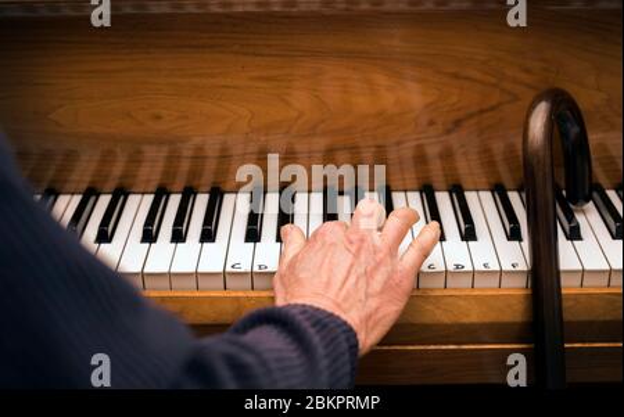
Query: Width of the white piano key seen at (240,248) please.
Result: About 2.2 centimetres
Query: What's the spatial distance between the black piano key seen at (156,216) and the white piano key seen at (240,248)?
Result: About 9.7 centimetres
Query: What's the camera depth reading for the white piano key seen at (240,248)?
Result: About 108.4 centimetres
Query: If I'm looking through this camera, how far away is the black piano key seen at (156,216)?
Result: About 112.8 centimetres
